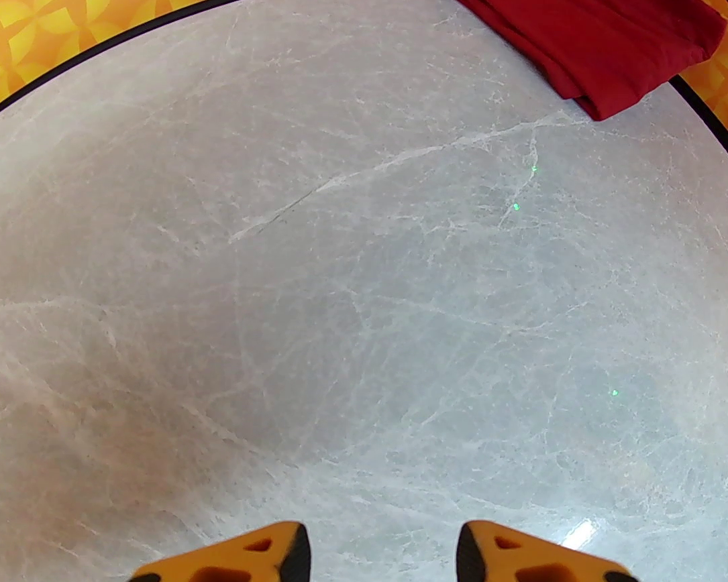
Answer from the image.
Prompt: The surface at x=35, y=355 is how far from the camera?
Response: 7.4 inches

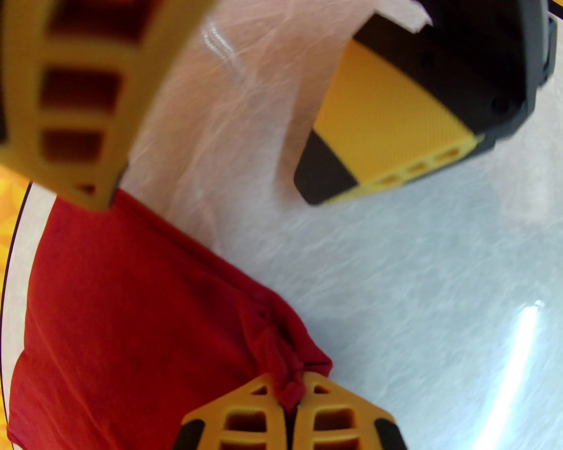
Prompt: The surface at x=240, y=215 is how far from the camera?
Response: 5.4 inches

